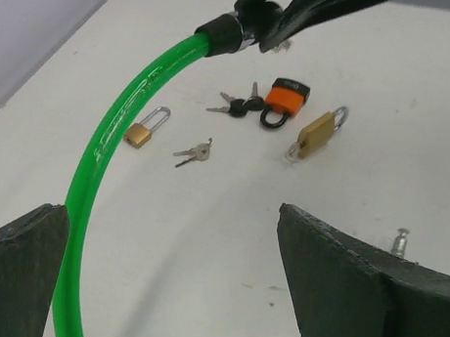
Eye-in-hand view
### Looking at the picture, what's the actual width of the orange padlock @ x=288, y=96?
1.7 in

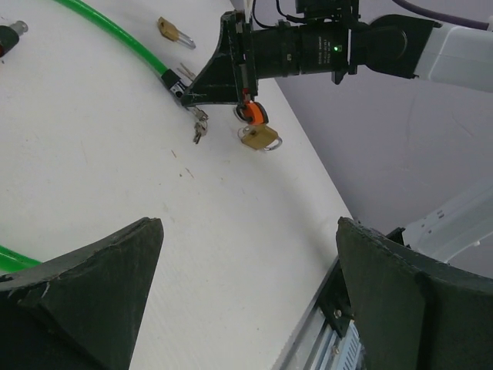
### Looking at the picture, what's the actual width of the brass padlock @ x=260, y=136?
2.6 in

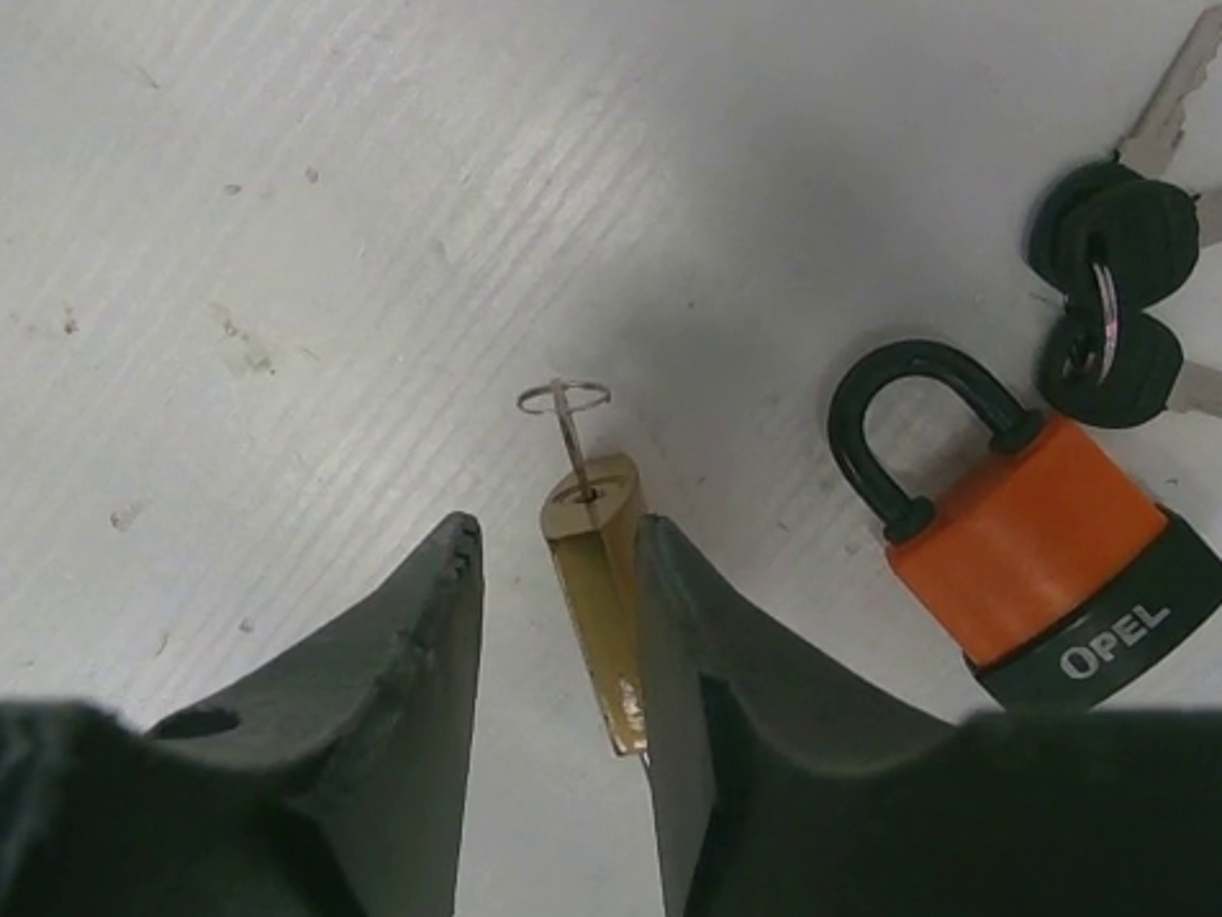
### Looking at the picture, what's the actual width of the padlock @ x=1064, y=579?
1.6 in

